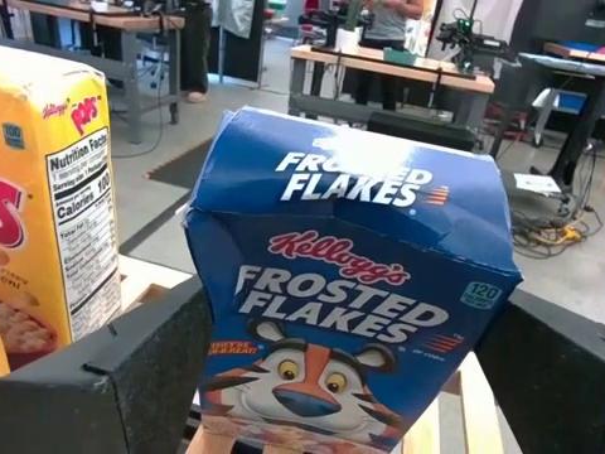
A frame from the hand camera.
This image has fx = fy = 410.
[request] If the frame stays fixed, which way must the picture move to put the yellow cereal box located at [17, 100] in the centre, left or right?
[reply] right
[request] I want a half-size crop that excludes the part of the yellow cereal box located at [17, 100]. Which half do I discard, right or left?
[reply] left
